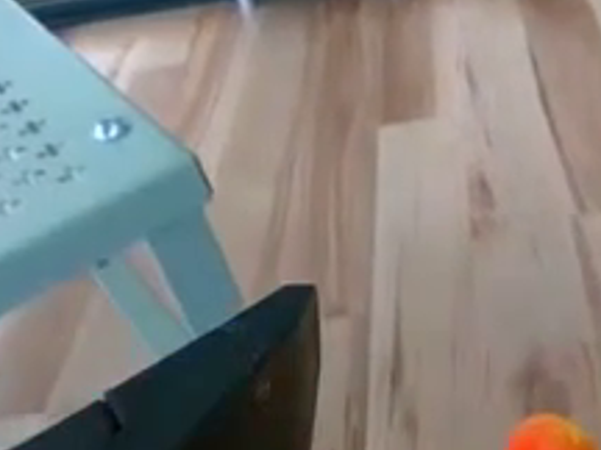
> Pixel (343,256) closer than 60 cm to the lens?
yes
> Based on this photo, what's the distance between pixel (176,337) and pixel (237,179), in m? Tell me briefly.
In the real scene, pixel (176,337) and pixel (237,179) are separated by 0.114 m, point to point.
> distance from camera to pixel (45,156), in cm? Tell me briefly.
The range from the camera to pixel (45,156) is 22.5 cm.
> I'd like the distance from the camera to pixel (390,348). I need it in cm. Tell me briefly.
In camera coordinates, pixel (390,348) has a depth of 35.8 cm.
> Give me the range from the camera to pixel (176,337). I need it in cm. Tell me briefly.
In camera coordinates, pixel (176,337) has a depth of 39.3 cm.
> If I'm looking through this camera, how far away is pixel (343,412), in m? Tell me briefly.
The estimated depth of pixel (343,412) from the camera is 0.339 m.
